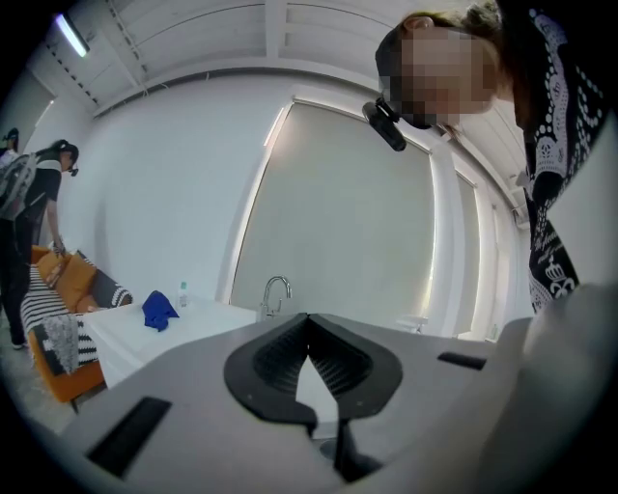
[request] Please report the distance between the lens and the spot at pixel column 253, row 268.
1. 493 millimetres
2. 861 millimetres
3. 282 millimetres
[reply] 2. 861 millimetres
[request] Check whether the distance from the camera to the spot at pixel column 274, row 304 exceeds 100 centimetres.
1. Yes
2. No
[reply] 2. No
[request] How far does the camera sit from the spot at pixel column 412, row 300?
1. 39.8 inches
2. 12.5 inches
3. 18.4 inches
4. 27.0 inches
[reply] 1. 39.8 inches
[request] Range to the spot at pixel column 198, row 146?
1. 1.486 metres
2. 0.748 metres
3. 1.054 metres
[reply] 2. 0.748 metres
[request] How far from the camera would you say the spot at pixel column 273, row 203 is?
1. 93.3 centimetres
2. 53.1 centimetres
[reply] 1. 93.3 centimetres
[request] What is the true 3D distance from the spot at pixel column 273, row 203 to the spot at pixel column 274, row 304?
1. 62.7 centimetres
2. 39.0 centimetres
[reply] 1. 62.7 centimetres
